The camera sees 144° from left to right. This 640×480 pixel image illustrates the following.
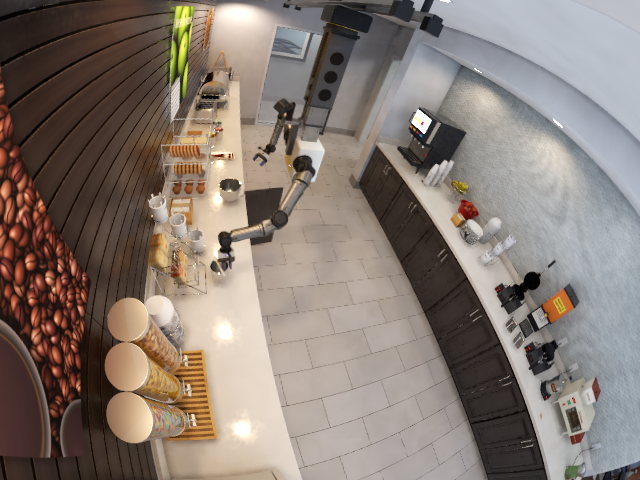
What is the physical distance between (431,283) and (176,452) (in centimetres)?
272.9

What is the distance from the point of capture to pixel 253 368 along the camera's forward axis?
1.160m

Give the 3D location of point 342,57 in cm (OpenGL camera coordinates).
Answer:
(12.6, 102.2, -116.6)

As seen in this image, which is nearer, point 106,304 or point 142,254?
point 106,304

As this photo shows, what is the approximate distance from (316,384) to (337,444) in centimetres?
59.3

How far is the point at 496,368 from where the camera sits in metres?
1.744

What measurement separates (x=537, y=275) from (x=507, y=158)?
1366mm

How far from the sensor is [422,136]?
2.687 meters

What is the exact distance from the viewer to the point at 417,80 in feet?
9.015

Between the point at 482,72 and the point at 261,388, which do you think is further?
the point at 482,72

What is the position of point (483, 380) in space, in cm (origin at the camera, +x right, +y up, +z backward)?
(160.0, -137.5, -186.0)

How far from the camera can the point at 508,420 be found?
1475 millimetres

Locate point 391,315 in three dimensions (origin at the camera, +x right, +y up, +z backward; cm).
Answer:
(80.2, -84.7, -269.1)

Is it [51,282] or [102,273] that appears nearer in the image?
[51,282]

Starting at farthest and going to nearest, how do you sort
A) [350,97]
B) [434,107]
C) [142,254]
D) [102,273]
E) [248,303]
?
[350,97], [434,107], [248,303], [142,254], [102,273]

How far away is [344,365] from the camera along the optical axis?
7.160 feet

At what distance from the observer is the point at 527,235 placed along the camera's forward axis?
7.001 ft

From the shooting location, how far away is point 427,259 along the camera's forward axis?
268.9cm

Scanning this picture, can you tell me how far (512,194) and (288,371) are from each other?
2.990 metres

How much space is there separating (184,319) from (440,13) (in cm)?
309.4

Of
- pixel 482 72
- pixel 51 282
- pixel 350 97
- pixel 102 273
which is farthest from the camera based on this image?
pixel 350 97

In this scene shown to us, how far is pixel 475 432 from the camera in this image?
178.4 centimetres

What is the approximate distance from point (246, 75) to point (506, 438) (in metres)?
6.290
